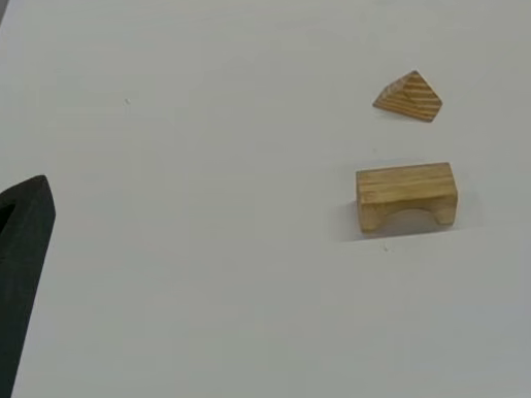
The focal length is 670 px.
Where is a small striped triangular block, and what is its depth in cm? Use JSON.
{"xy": [410, 96], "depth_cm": 49.9}
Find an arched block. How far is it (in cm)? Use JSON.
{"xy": [405, 197], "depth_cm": 41.3}
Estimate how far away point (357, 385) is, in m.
0.368
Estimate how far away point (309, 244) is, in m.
0.435
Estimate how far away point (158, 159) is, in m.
0.506
